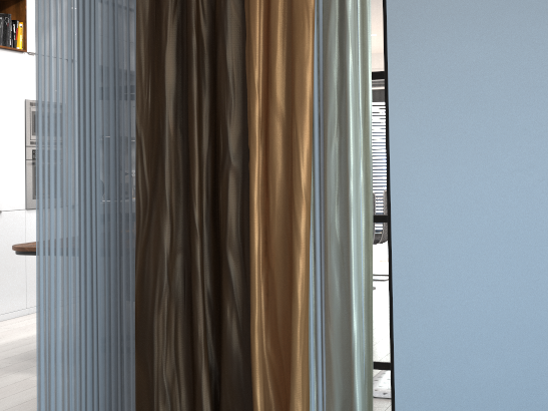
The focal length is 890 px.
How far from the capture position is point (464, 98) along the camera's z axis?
2.82m

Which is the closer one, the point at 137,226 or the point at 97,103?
the point at 137,226

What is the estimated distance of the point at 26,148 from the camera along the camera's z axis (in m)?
8.20

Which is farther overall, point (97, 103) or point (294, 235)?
point (97, 103)

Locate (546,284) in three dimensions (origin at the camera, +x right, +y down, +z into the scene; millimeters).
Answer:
(848, 245, 2755)

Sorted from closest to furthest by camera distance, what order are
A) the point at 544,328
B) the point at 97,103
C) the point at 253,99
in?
the point at 544,328 < the point at 253,99 < the point at 97,103

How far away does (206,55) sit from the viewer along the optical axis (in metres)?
3.08

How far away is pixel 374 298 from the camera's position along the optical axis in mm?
3203

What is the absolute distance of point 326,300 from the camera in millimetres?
2959

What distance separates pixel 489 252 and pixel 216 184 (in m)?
0.94

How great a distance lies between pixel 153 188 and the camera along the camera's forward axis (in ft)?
10.1

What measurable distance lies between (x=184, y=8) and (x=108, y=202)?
78 cm

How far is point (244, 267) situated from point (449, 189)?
737mm

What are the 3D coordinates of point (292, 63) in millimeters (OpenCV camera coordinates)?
(60, -471, 2929)

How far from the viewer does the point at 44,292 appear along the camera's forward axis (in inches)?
135

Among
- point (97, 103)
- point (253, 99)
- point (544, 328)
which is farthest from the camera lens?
point (97, 103)

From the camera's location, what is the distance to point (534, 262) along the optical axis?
2.77 m

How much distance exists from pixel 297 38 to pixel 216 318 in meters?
0.99

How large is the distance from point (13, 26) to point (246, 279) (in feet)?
19.0

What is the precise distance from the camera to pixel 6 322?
788 cm

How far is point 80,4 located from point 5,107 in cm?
491

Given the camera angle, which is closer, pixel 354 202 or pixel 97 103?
pixel 354 202

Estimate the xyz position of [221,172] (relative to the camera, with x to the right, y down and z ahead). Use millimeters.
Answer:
(-176, -112, 3032)
